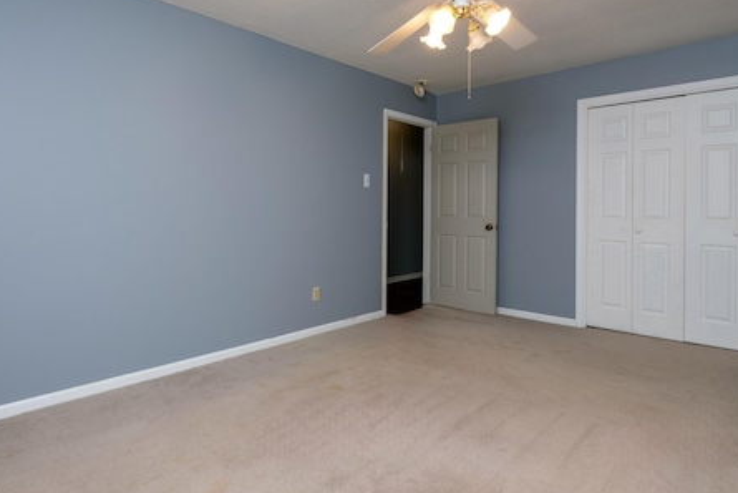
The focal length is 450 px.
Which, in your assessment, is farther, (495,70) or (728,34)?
(495,70)

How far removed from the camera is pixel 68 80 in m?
2.51

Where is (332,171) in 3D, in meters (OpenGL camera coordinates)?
(-0.34, 0.70, -4.11)

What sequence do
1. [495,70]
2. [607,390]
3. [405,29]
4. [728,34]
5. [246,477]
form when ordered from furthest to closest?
[495,70] > [728,34] > [607,390] > [405,29] > [246,477]

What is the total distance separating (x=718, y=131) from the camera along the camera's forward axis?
142 inches

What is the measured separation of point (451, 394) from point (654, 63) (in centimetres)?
330

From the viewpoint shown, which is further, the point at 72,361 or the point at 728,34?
the point at 728,34

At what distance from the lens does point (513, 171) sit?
4706 millimetres

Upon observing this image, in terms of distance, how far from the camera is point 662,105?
3.85 meters

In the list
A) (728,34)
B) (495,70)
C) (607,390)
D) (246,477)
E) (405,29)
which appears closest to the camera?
(246,477)

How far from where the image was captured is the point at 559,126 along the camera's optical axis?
14.4 feet

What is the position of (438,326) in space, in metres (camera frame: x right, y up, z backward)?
(0.66, -0.74, -4.38)

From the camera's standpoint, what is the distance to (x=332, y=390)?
2.85m

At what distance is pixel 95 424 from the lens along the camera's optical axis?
2386 mm

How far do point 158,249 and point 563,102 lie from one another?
3.82m

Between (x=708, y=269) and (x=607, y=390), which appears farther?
(x=708, y=269)

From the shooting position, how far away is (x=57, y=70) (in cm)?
246

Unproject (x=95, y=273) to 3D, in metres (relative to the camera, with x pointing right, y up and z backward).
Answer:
(-1.64, -0.15, -2.71)

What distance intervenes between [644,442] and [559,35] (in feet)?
9.22

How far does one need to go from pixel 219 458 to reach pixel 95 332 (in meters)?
1.25

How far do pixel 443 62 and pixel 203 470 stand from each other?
142 inches

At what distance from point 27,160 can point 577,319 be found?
176 inches

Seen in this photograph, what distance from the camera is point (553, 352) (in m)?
3.61
